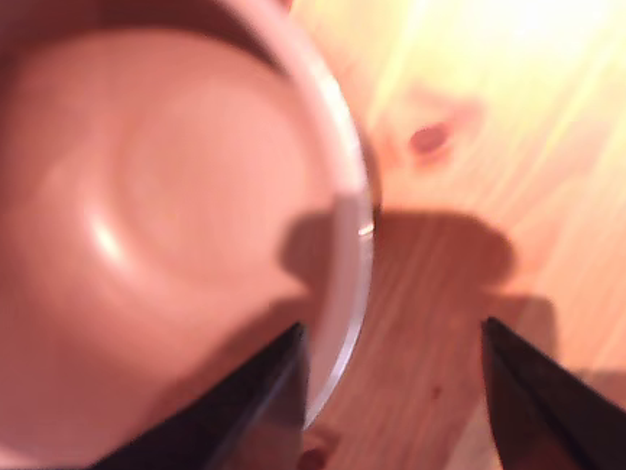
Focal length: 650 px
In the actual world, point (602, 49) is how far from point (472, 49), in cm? 4.0 centimetres or so.
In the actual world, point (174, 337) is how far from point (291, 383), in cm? 12.8 centimetres or so.
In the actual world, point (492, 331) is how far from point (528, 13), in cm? 12.2 centimetres or so.
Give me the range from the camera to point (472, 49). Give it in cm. That's 20.5 centimetres.
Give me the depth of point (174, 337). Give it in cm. Point (174, 337) sits about 23.5 centimetres away.
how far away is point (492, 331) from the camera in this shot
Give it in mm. Close to 122 millimetres.
